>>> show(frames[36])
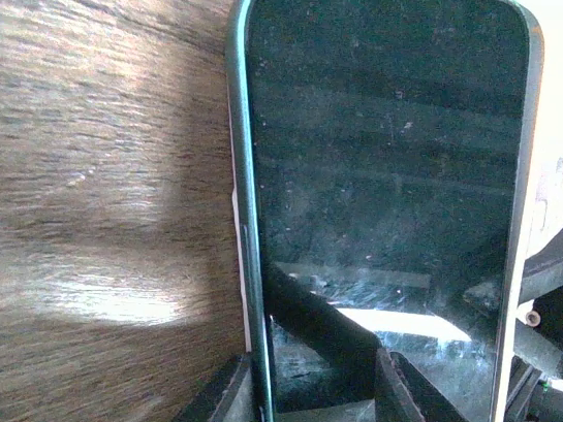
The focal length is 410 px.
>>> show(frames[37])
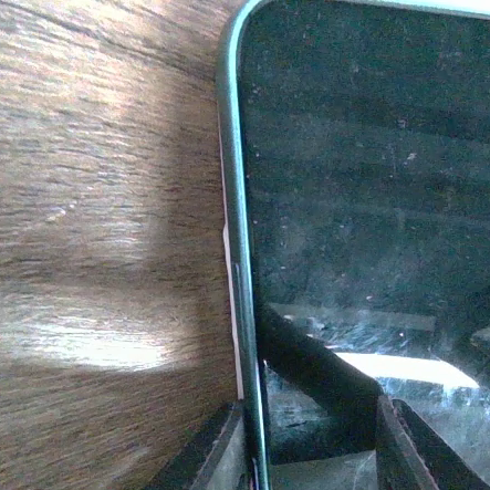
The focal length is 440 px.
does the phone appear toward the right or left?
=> Right.
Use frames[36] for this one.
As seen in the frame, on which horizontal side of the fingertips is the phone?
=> Right.
